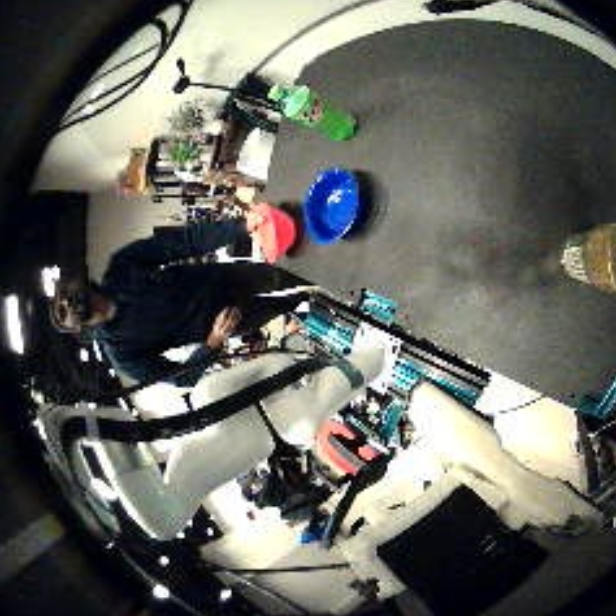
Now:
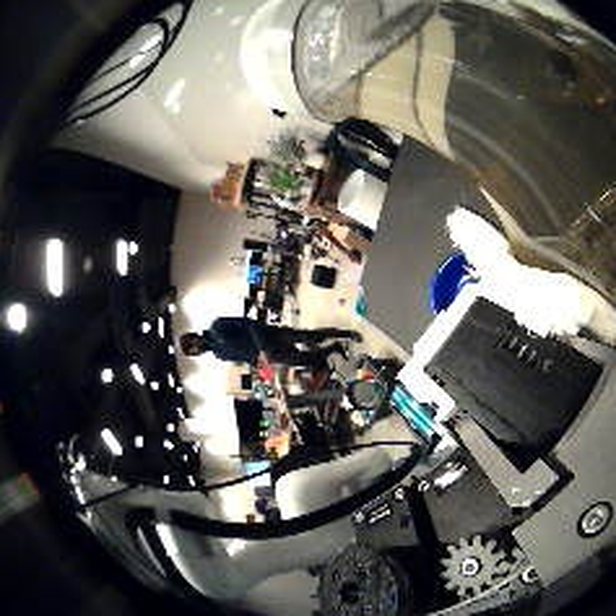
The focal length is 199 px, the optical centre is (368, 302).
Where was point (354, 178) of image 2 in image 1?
[251, 137]
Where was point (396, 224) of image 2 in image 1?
[282, 169]
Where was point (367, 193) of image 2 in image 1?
[261, 148]
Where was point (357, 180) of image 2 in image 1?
[253, 139]
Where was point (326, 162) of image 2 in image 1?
[224, 127]
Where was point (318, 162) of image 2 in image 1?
[216, 128]
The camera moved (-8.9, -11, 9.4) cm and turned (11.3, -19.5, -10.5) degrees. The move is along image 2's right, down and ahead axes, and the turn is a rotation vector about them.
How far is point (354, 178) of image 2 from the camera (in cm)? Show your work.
In image 1: (251, 137)
Lens distortion: too large to triangulate
Depth by eye: about 110.5 cm
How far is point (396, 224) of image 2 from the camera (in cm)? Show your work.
In image 1: (282, 169)
Lens distortion: too large to triangulate
Depth by eye: about 62.0 cm
